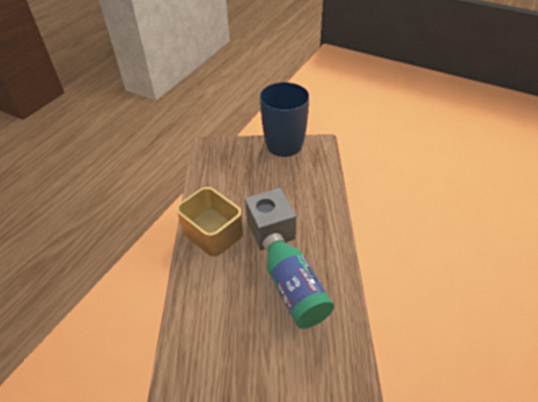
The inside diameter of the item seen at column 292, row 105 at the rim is 84 millimetres.
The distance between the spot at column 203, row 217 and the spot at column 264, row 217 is 122 millimetres.
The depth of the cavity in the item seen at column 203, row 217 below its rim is 48 millimetres.
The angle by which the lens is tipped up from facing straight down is 43°.
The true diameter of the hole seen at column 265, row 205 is 29 millimetres.
